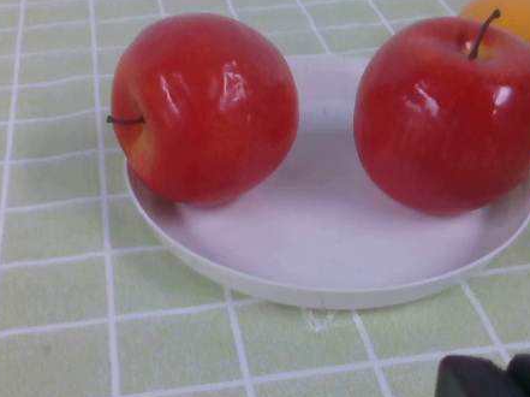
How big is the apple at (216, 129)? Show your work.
Physical size: about 7.9 cm
Edges: (161, 19), (246, 190)
Size in pixels = sqrt((246 - 161)^2 + (190 - 19)^2) = 191 px
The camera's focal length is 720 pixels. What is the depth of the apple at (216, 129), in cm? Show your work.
Depth = focal length * physical size / size in pixels = 720 * 7.9 / 191 = 29.8 cm
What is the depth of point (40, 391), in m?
0.265
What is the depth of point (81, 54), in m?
0.453
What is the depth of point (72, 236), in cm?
32.8
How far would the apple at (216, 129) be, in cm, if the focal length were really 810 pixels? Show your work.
Depth = focal length * physical size / size in pixels = 810 * 7.9 / 191 = 33.5 cm
